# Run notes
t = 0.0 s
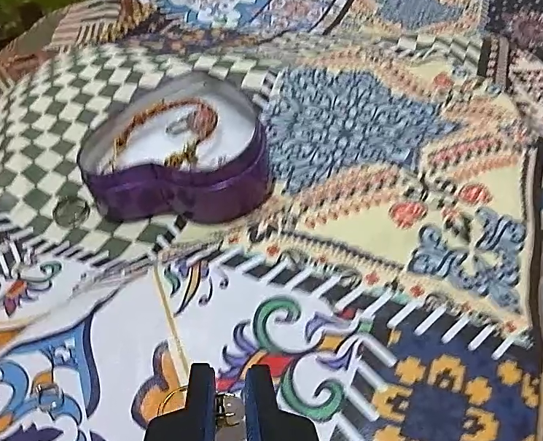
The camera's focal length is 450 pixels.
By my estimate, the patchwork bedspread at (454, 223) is 18.1 centimetres from the camera.
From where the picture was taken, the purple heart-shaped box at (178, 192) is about 21.6 centimetres away.
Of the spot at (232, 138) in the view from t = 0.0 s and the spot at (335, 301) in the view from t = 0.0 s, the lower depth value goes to the spot at (335, 301) in the view from t = 0.0 s.
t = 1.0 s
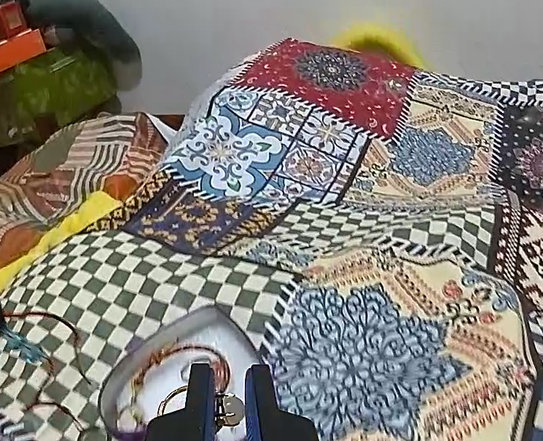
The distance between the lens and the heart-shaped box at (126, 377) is 24.6 centimetres.
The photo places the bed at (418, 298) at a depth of 30.4 centimetres.
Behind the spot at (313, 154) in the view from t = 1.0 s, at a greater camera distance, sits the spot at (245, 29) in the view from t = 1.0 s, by 88.2 centimetres.
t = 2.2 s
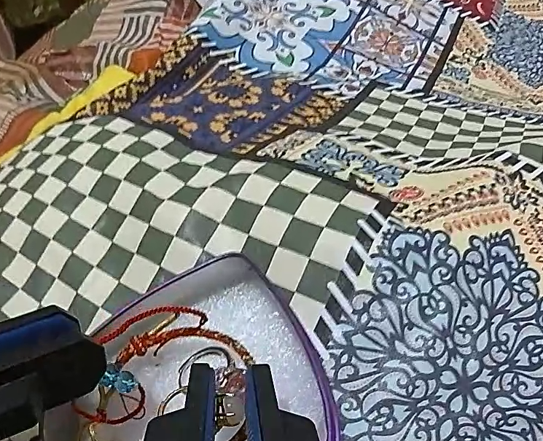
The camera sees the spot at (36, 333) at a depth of 10.3 centimetres.
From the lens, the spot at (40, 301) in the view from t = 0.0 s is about 18.7 centimetres away.
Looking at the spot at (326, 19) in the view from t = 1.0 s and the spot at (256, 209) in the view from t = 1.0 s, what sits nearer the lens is the spot at (256, 209) in the view from t = 1.0 s.
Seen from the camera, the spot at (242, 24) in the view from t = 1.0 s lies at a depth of 142.5 centimetres.
